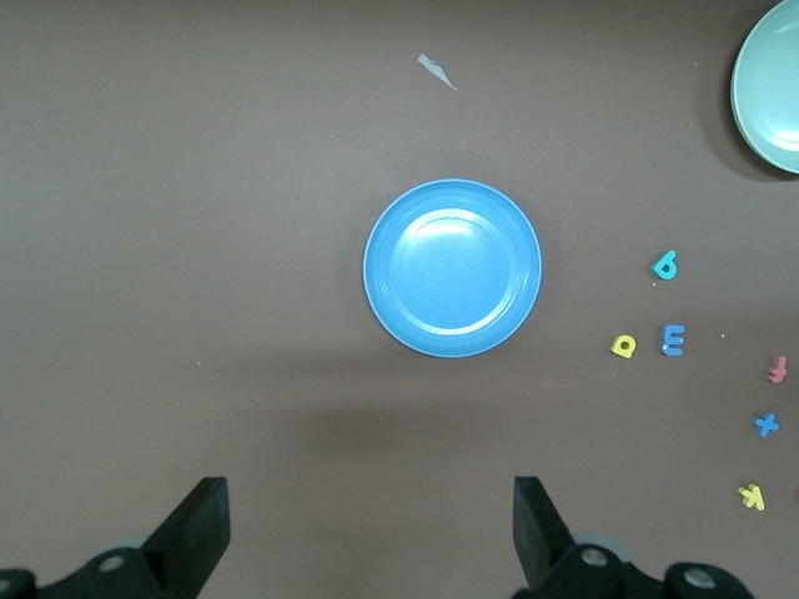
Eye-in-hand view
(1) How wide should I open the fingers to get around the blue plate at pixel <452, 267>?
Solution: roughly 20.0 centimetres
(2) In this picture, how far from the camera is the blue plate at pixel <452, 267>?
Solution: roughly 55.2 centimetres
